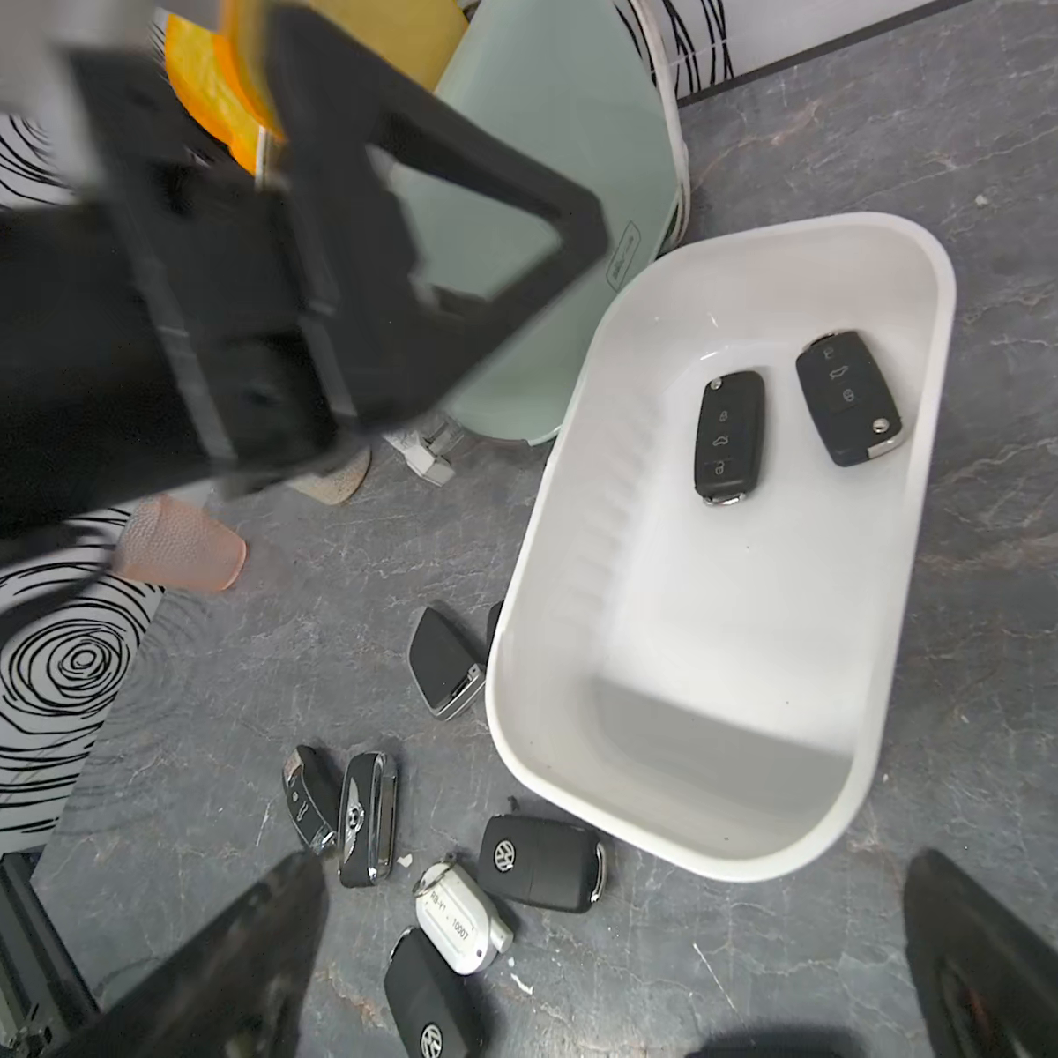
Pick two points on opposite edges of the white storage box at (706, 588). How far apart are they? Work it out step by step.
True span ≈ 24.8 cm
Endpoints: (657, 854), (773, 227)
Span in the image = sqrt((773 - 657)^2 + (854 - 227)^2) = 638 px
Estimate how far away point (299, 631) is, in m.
0.471
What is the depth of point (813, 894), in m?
0.225
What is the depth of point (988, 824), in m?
0.206
